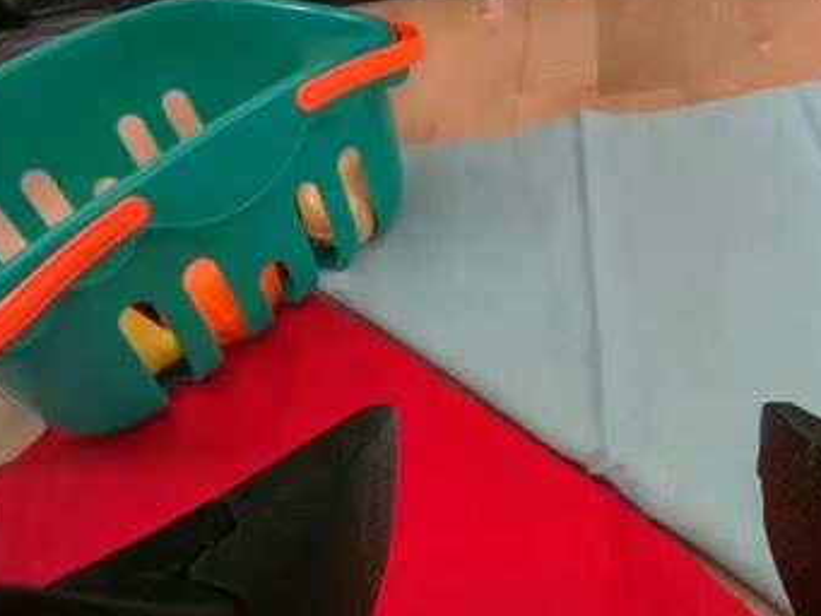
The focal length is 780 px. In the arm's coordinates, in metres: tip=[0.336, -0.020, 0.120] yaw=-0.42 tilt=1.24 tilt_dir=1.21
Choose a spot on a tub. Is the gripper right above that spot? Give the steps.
Tub: at (95, 229)
Where the gripper would land: below the picture
Gap right in the picture ≈ -0.146 m
Gap up in the picture ≈ 0.131 m
Picture right, in the arm's axes = (cos(yaw), sin(yaw)) = (cos(-0.42), sin(-0.42)) = (0.913, -0.408)
Picture up, in the arm's axes = (-sin(yaw), cos(yaw)) = (0.408, 0.913)
Move = gap right * picture right + gap up * picture up = -0.146 * (0.913, -0.408) + 0.131 * (0.408, 0.913) = (-0.080, 0.179) m
Goal = tip + move = (0.336, -0.020) + (-0.080, 0.179) = (0.256, 0.159) m
Distance to move = sqrt((-0.080)^2 + 0.179^2) = 0.196 m
Lined up (within 0.02 m)? 0.196 >= 0.02, so no
